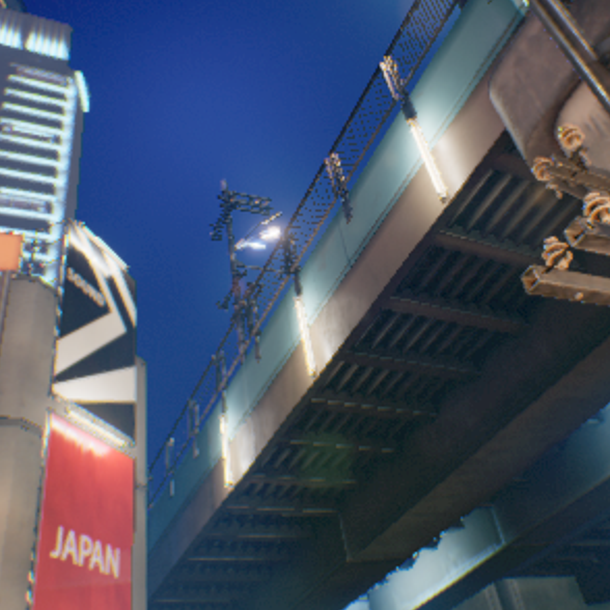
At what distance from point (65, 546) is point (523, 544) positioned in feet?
47.8

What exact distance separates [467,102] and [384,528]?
36.9ft

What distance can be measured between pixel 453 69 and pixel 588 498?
1369 centimetres

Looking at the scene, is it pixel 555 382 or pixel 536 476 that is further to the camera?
pixel 536 476

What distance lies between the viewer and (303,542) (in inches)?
827

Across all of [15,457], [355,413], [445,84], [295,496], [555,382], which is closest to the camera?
[445,84]

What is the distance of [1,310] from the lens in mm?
12396

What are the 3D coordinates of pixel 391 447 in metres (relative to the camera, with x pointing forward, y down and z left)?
(16.68, 3.39, -2.22)

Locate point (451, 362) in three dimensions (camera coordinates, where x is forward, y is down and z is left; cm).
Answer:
(1413, 116, -319)

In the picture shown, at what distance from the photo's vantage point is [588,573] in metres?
31.2

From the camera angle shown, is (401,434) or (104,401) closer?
(104,401)

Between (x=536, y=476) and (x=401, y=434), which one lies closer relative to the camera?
(x=401, y=434)

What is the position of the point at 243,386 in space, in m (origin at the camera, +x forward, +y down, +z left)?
(17.20, 1.93, 1.40)

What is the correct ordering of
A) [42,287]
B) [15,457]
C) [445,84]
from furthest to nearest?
[42,287]
[15,457]
[445,84]

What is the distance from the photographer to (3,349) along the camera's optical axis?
1239cm

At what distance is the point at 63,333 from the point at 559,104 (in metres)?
10.3

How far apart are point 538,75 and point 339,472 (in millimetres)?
12799

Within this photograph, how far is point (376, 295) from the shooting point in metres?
11.7

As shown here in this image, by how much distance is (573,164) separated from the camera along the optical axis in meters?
3.51

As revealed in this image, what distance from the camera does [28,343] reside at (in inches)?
498

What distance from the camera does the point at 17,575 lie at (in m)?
10.7

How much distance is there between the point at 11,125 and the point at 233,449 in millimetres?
46701

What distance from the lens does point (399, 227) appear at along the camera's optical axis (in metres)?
11.2
